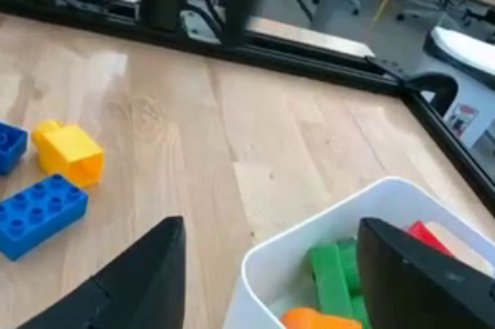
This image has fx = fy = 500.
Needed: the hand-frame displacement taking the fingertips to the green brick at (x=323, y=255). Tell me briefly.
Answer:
5.0 centimeters right, 12.0 centimeters down and 18.4 centimeters forward from the fingertips.
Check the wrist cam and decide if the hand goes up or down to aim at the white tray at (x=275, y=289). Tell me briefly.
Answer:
It's down.
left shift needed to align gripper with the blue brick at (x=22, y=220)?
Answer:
Yes.
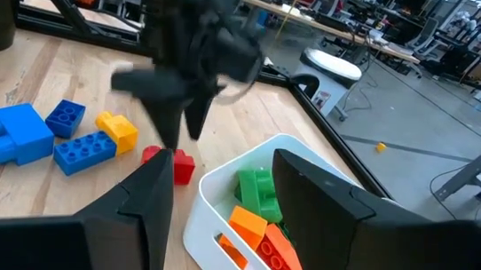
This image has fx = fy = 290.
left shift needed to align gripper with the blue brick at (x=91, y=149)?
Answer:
Yes.
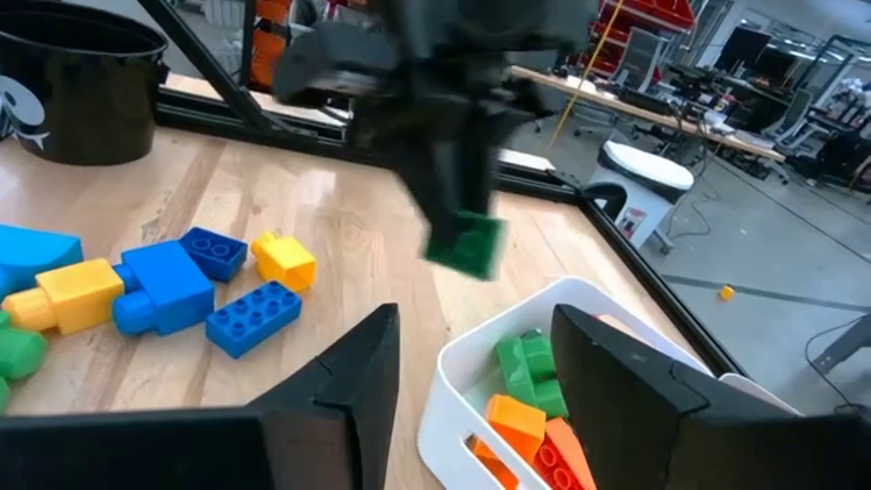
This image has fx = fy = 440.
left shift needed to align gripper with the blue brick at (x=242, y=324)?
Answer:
Yes.
